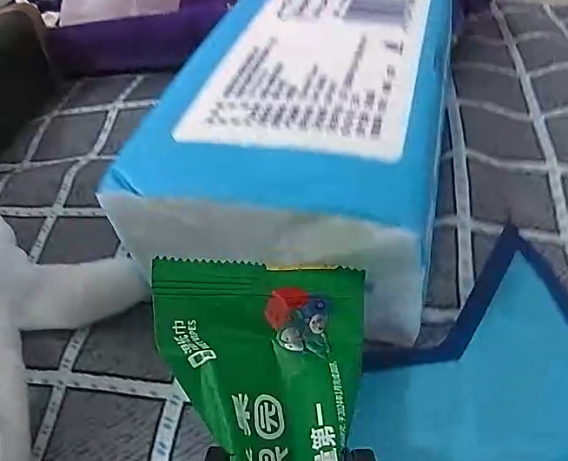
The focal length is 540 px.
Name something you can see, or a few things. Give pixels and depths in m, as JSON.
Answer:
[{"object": "green snack packet", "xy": [272, 431], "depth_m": 0.112}, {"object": "blue tissue pack", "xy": [295, 121], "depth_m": 0.148}]

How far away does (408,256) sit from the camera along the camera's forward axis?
128 mm

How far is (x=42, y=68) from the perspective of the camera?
28.8 centimetres

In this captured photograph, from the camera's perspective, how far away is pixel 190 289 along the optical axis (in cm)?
12.9

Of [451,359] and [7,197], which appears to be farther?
[7,197]

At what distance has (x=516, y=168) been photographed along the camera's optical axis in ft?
0.69

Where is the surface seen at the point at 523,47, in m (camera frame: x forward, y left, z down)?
(0.279, -0.137, -0.112)

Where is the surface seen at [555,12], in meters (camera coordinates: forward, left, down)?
(0.314, -0.182, -0.158)

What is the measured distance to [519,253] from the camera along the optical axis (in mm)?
178

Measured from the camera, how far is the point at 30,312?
16.8cm

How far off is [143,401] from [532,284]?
13.4 centimetres

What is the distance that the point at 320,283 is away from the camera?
5.24 inches

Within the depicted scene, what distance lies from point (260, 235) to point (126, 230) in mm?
42

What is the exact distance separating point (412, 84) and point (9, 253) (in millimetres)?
147

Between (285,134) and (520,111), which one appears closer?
(285,134)

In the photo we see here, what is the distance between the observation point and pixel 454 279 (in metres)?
0.17

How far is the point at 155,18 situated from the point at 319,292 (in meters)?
0.21
